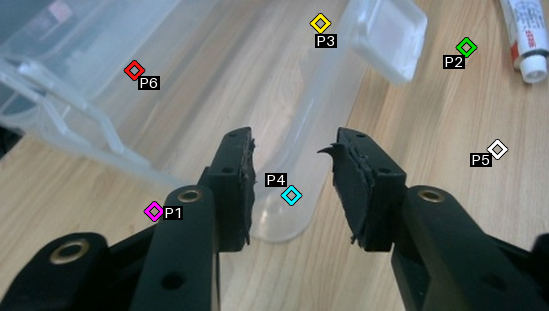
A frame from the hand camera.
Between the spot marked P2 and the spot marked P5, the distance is 11 centimetres.
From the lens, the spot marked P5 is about 20 centimetres away.
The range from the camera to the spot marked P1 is 25 centimetres.
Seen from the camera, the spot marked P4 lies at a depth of 23 centimetres.
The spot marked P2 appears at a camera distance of 26 centimetres.
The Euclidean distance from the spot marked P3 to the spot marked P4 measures 22 centimetres.
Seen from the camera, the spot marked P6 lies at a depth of 37 centimetres.
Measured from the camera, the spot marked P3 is 33 centimetres away.
